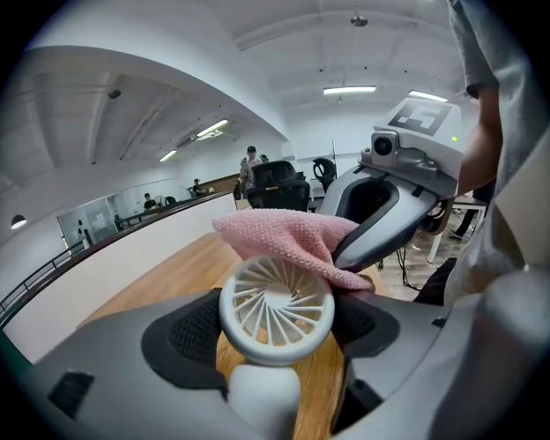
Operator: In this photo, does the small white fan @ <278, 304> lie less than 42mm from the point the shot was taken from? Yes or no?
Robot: No.
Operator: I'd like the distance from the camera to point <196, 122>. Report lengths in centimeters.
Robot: Around 332.1cm.
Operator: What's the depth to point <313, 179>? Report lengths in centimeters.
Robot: Around 405.8cm.
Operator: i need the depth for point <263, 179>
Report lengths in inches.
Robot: Around 38.3in.
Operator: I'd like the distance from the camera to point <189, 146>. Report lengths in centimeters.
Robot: Around 460.6cm.
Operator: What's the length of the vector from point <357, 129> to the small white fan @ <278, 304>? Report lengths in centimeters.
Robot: Around 500.9cm.
